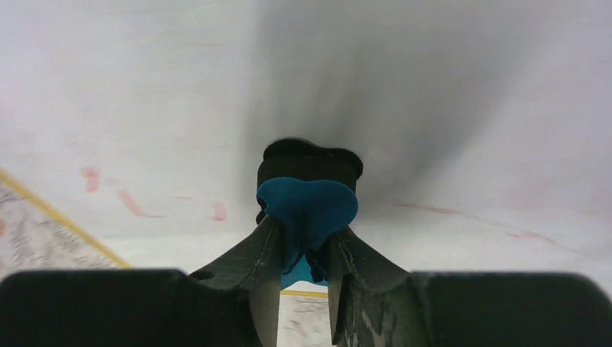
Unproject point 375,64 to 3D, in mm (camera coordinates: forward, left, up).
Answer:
(101, -22, 34)

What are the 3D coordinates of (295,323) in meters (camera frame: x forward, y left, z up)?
(0.269, 0.009, -0.128)

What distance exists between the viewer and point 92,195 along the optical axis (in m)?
0.178

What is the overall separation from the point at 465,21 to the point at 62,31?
12.4cm

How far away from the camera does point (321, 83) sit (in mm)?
109

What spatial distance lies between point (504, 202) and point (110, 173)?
0.623ft

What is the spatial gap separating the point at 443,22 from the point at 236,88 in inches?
2.71

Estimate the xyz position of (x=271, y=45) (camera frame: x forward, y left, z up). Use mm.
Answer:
(100, 11, 40)

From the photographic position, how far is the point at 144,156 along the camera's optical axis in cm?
14.7

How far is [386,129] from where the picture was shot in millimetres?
120

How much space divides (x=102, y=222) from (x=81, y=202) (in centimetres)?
2.3

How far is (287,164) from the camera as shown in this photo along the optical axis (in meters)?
0.118

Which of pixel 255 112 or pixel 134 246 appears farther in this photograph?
pixel 134 246

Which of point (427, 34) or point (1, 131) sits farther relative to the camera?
point (1, 131)

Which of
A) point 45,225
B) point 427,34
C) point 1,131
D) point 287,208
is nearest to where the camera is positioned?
point 427,34

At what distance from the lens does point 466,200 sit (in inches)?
5.75

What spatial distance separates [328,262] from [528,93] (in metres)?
0.089

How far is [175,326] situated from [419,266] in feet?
0.604

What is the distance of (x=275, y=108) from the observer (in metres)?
0.119

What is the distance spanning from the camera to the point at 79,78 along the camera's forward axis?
0.117 meters

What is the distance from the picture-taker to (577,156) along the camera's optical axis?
11.9cm

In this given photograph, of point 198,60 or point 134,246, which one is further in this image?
point 134,246

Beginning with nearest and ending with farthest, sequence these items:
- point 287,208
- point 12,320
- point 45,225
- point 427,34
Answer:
point 12,320 → point 427,34 → point 287,208 → point 45,225
